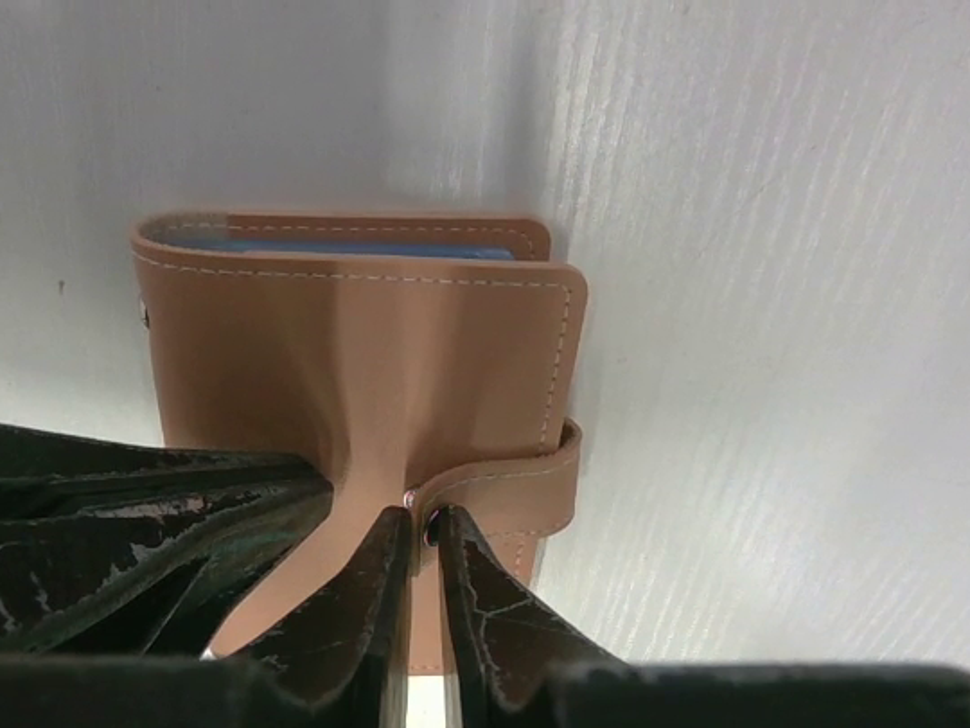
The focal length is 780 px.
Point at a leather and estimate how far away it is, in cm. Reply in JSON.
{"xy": [379, 364], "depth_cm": 13.7}
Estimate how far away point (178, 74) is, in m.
0.126
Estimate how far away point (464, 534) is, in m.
0.123
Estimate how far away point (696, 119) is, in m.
0.130
